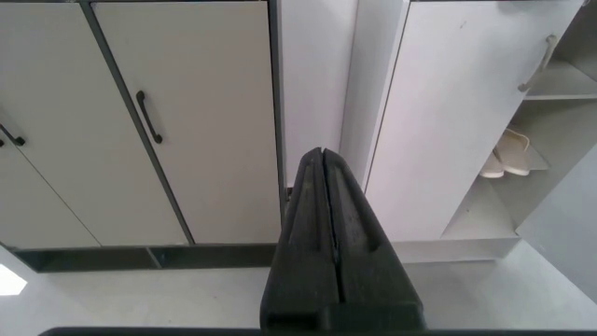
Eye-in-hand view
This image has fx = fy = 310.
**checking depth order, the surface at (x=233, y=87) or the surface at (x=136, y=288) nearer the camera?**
the surface at (x=233, y=87)

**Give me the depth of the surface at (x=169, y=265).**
101.1 cm

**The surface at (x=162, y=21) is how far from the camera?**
47.0 cm

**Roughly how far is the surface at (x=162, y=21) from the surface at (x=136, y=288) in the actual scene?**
85.9 cm

